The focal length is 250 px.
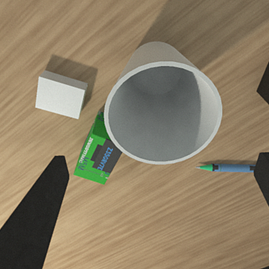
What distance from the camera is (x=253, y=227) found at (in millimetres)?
421

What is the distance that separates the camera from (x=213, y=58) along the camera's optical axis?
0.261 m

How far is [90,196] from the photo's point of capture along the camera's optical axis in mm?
382

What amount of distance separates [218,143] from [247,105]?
0.061 m

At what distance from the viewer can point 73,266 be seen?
493 mm

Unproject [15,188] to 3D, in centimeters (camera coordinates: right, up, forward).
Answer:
(-17.2, -7.8, 37.4)

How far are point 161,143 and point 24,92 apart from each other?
171 mm

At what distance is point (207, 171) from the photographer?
35.0 cm

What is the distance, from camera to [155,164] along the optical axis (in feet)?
1.132

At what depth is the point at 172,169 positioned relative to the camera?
349 mm

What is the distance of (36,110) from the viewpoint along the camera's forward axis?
0.301 metres

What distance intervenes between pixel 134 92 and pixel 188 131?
0.080 m

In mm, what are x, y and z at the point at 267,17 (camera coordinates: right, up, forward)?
(131, 115, 237)

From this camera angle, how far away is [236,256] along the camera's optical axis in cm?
47.3

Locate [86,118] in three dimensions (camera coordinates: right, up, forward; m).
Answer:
(-0.058, 0.019, 0.306)

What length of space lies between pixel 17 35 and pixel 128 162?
19.5 cm
